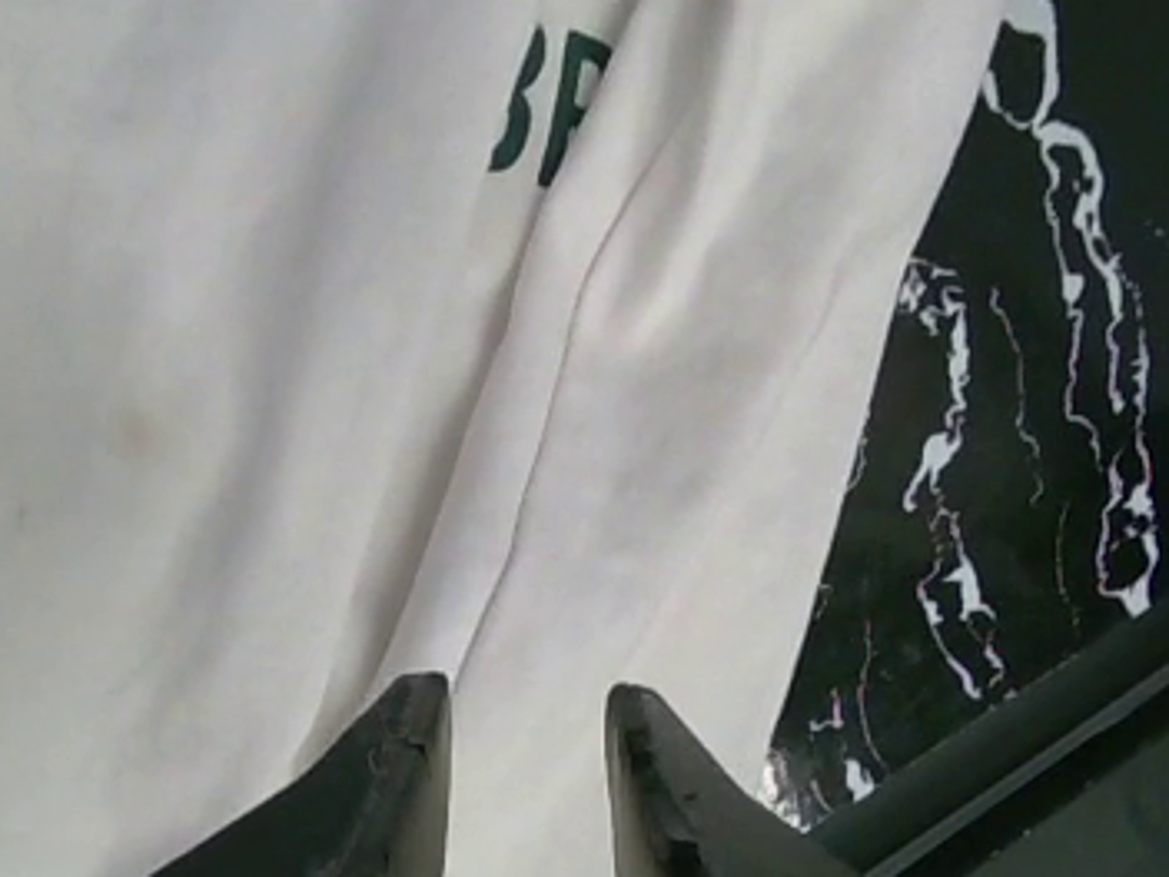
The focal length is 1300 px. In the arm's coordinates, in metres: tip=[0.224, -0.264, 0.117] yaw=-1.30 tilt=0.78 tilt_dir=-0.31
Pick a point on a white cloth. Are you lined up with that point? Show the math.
White cloth: at (78, 377)
Spot straight below the gripper: (256, 529)
Error right in the picture ~ -0.030 m
Error up in the picture ~ 0.030 m
Picture right, in the arm's axes = (cos(yaw), sin(yaw)) = (cos(-1.30), sin(-1.30)) = (0.267, -0.964)
Picture up, in the arm's axes = (-sin(yaw), cos(yaw)) = (0.964, 0.267)
Move = error right * picture right + error up * picture up = -0.030 * (0.267, -0.964) + 0.030 * (0.964, 0.267) = (0.021, 0.037) m
Target = tip + move = (0.224, -0.264) + (0.021, 0.037) = (0.245, -0.227) m
Distance to move = sqrt(0.021**2 + 0.037**2) = 0.043 m
Lined up (within 0.02 m)? 0.043 >= 0.02, so no
